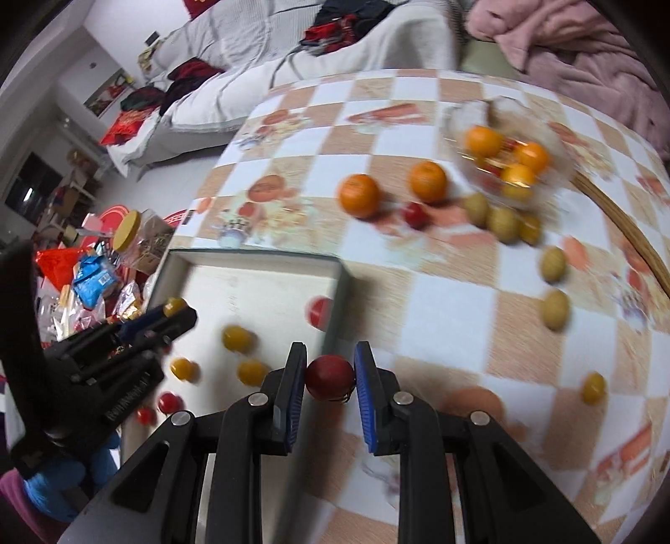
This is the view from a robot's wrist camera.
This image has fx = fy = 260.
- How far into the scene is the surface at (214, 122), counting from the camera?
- 96.3cm
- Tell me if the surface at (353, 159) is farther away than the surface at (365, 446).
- yes
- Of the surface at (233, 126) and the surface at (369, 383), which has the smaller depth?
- the surface at (369, 383)
